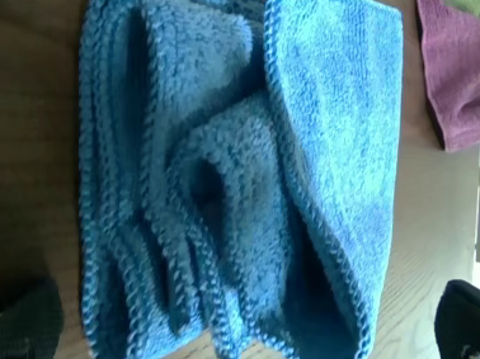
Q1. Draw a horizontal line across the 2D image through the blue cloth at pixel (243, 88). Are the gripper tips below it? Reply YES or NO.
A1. YES.

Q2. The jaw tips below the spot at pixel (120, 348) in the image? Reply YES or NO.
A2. NO.

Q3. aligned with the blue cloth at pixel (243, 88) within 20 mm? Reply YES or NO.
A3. NO

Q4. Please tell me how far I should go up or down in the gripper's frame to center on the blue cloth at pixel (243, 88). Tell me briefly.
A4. Shift 37 mm up.

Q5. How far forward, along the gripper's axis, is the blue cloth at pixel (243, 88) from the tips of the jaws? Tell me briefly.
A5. Approx. 45 mm.

